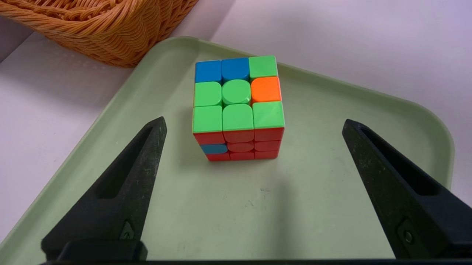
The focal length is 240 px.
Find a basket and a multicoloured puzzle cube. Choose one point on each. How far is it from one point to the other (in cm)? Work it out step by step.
Basket: pixel (110, 29), depth ≈ 15.2 cm
Multicoloured puzzle cube: pixel (238, 126), depth ≈ 14.1 cm
Difference across the image ≈ 10.3 cm
Depth difference = 15.2 − 14.1 = 1.1 cm
Straight-line distance = √(difference across the image² + depth difference²) = √(10.3² + 1.1²) = 10.4 cm
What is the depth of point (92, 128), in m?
0.204
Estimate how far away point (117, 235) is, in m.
0.069
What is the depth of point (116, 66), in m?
0.246
